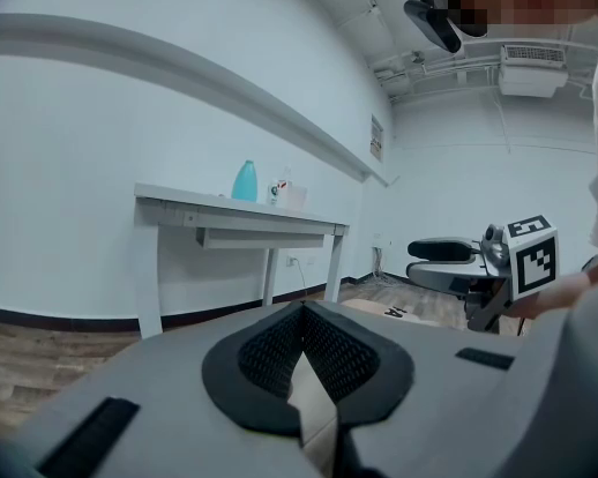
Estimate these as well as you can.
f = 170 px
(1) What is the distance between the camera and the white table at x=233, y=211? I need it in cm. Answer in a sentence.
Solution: Measured from the camera, the white table at x=233, y=211 is 42 centimetres away.
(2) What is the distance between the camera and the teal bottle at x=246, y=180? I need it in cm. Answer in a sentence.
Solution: Measured from the camera, the teal bottle at x=246, y=180 is 51 centimetres away.
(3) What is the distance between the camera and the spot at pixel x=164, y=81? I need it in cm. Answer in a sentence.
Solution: Measured from the camera, the spot at pixel x=164, y=81 is 56 centimetres away.
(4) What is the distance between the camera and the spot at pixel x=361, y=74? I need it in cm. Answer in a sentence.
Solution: Measured from the camera, the spot at pixel x=361, y=74 is 154 centimetres away.
